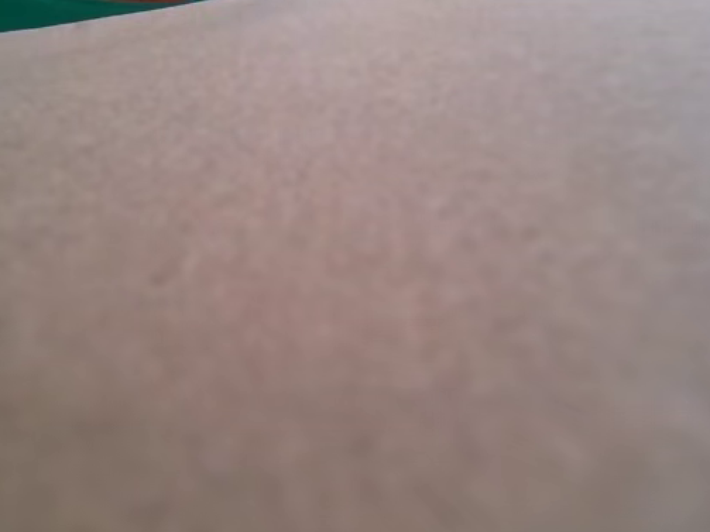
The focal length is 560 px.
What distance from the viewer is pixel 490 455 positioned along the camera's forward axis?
49mm

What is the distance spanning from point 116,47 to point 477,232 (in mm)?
90

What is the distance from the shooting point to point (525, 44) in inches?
3.95

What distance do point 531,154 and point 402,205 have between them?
1.9 centimetres

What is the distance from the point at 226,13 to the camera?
12.6cm

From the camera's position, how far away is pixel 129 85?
100mm

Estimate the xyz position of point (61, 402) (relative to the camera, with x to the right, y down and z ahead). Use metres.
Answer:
(-0.029, 0.013, 0.052)

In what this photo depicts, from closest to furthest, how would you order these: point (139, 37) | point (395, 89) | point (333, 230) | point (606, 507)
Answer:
point (606, 507), point (333, 230), point (395, 89), point (139, 37)

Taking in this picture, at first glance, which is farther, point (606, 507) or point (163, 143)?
point (163, 143)

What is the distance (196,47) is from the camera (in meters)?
0.11

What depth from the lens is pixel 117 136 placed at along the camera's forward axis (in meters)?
0.09

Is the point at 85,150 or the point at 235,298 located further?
the point at 85,150

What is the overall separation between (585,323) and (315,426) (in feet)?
0.09

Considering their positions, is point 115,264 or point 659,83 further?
point 659,83

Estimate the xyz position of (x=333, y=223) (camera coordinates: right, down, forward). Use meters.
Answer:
(-0.003, -0.005, 0.069)

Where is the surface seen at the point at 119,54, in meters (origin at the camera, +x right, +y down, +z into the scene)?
(-0.048, -0.043, 0.111)

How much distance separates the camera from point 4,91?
4.04 inches

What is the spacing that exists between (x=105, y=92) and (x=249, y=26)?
35mm

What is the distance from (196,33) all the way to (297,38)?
0.02m

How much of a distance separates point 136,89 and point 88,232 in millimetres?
40

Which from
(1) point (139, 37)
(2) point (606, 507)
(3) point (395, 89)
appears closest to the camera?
(2) point (606, 507)

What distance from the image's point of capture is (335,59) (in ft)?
0.33

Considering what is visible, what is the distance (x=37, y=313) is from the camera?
0.197ft
